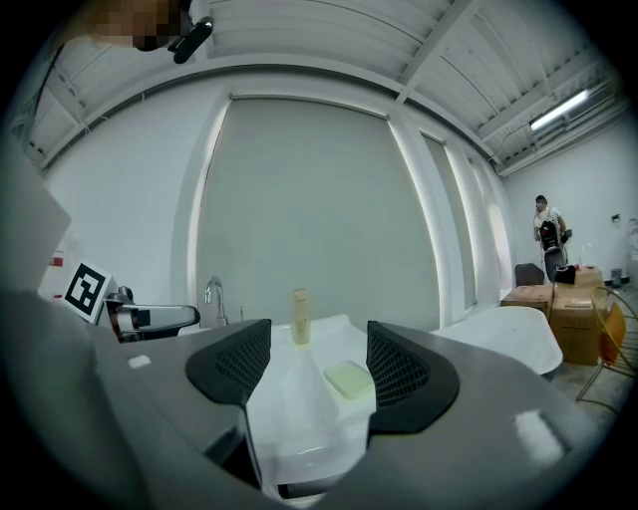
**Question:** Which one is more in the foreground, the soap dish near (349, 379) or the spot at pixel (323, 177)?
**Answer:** The soap dish near (349, 379).

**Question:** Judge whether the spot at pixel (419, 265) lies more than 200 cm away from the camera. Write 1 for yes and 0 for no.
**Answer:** 0

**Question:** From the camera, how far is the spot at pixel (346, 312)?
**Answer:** 80.8 cm.

